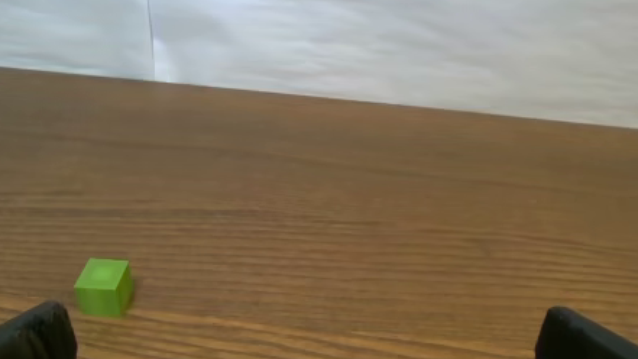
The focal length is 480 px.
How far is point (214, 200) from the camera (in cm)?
42.5
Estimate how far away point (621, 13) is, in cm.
55.4
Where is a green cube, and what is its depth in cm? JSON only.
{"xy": [103, 287], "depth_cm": 29.6}
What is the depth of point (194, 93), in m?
0.618
